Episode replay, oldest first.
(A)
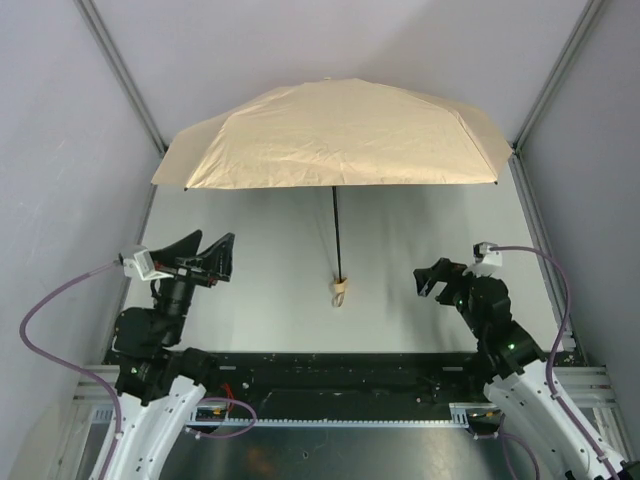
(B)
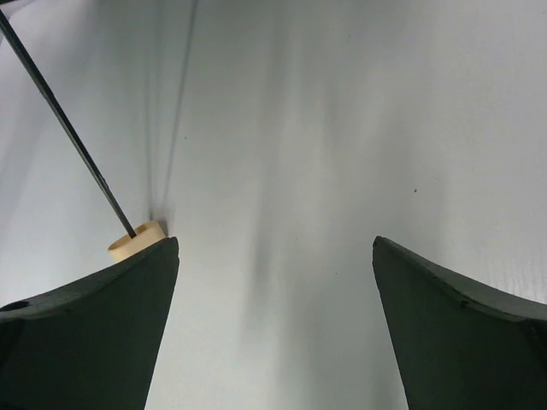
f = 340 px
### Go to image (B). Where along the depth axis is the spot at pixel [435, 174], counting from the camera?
About 26.1 cm.

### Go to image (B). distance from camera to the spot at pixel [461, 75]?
Roughly 27.4 cm from the viewpoint.

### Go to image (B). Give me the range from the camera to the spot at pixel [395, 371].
Around 23.6 cm.

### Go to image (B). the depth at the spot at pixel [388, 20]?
32.0 cm.

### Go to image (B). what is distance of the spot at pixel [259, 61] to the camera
37.8 cm or so.

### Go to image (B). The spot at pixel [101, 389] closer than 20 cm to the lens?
yep

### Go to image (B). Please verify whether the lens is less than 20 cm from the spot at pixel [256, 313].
nope

